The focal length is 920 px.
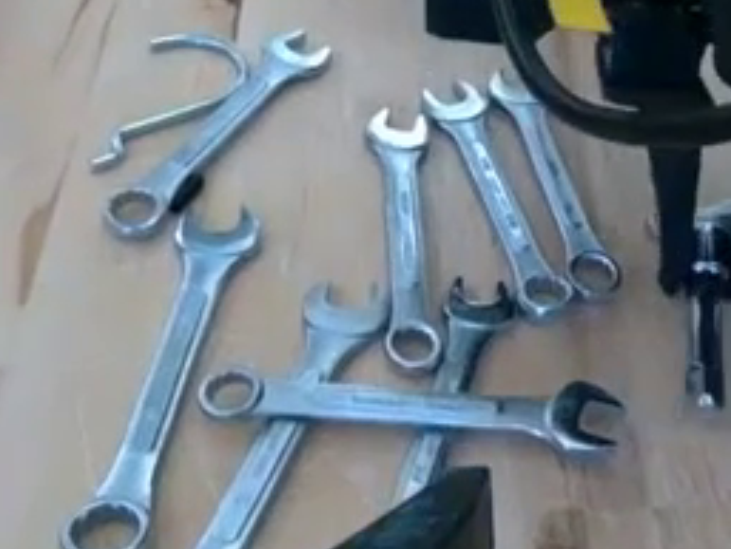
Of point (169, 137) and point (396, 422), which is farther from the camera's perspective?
point (169, 137)

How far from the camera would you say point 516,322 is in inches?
10.85

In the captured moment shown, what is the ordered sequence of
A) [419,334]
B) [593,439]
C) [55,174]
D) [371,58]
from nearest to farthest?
[593,439]
[419,334]
[55,174]
[371,58]

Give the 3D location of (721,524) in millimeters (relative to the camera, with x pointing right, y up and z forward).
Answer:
(94, -67, 229)

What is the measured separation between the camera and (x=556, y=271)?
0.952ft

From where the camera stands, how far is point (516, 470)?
0.242 m

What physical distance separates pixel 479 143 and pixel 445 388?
0.103 meters

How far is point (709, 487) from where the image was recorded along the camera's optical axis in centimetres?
23.7

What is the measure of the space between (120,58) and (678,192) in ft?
0.661

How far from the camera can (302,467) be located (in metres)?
0.244

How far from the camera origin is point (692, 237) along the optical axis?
0.268 metres

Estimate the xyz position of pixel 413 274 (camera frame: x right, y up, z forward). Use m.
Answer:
(0.016, 0.000, 0.283)

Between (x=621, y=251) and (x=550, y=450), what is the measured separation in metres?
0.083

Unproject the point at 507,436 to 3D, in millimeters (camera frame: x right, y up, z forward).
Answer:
(39, -44, 249)

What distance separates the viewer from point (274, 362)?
0.267m

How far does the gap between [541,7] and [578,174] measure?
10.1 centimetres

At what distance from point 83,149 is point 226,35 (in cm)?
7.5

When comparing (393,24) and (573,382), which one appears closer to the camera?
(573,382)

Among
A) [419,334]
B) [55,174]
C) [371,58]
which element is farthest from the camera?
[371,58]

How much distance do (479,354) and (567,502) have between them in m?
0.052

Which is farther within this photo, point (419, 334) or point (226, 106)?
point (226, 106)

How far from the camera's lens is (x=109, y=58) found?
35.3 centimetres

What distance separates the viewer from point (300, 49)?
36.1cm
